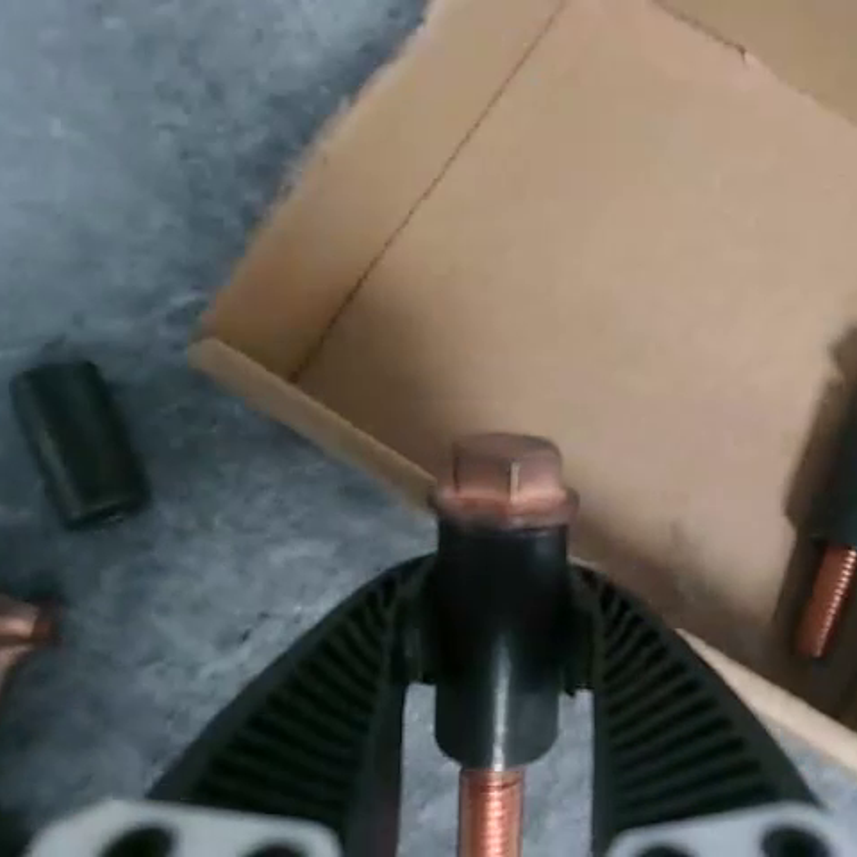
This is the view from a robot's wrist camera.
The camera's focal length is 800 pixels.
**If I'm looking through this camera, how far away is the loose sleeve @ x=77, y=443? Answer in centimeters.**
Approximately 18.0 centimeters

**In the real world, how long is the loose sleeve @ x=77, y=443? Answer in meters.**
Approximately 0.040 meters

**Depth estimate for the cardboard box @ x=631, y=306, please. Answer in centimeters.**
Approximately 21.5 centimeters

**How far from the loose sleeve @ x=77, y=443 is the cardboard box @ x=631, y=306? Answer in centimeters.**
Approximately 13.7 centimeters

